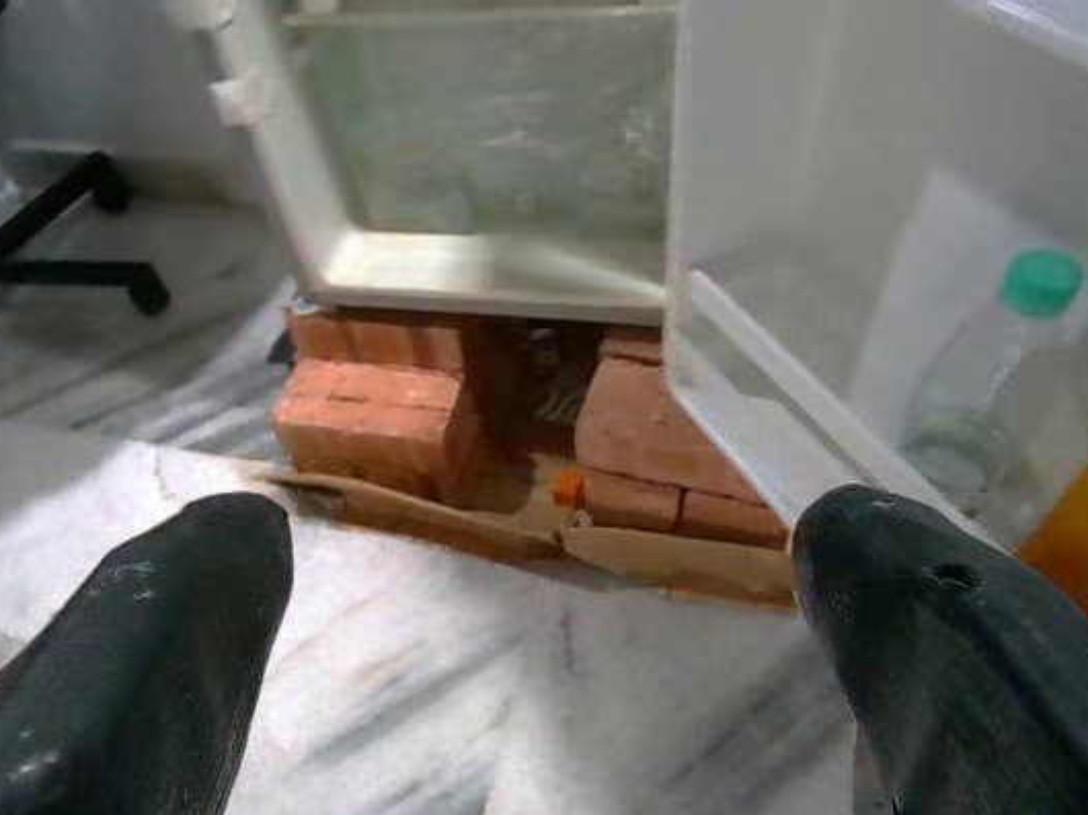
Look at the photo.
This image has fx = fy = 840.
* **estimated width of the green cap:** 2.7 centimeters
